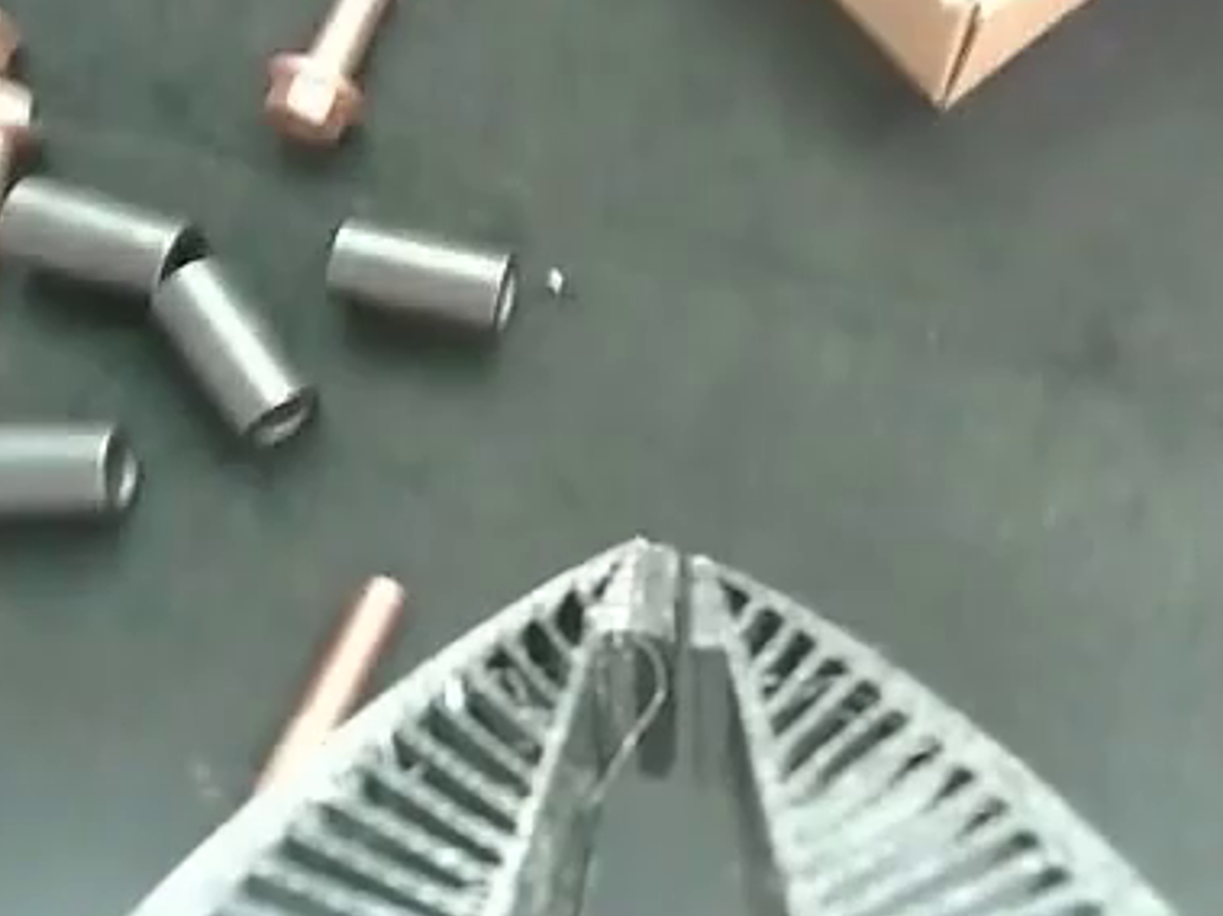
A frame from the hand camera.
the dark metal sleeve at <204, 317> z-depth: 29 centimetres
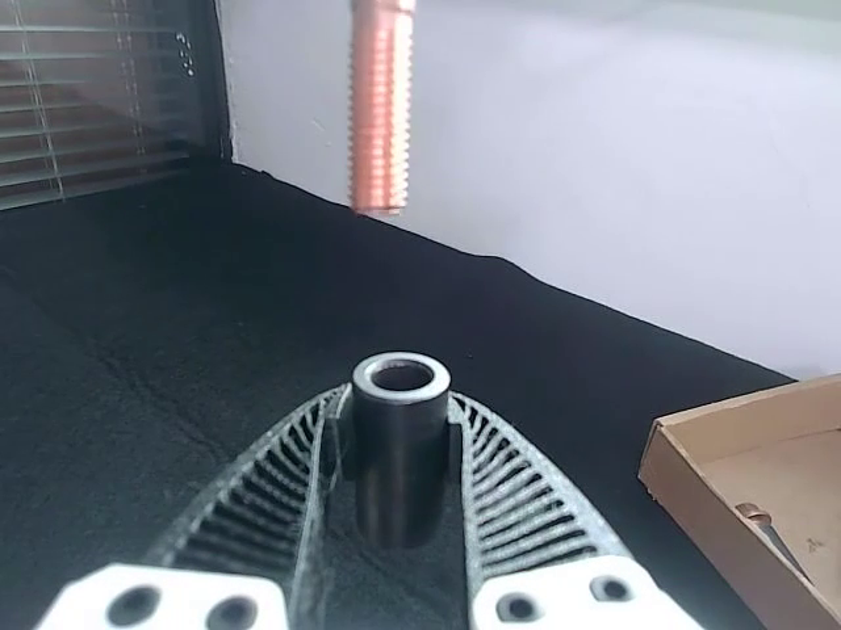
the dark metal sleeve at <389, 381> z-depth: 13 centimetres
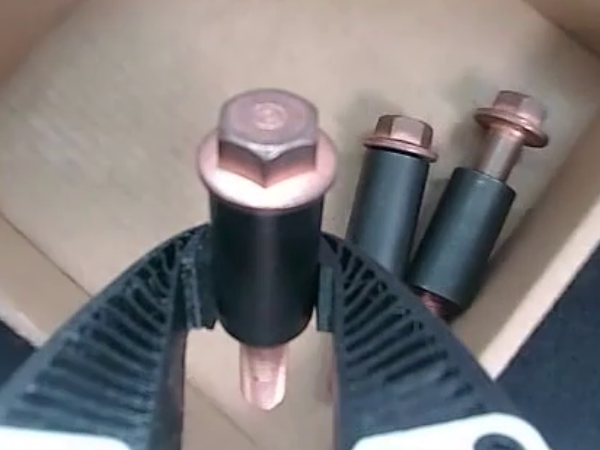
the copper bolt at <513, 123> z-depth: 18 centimetres
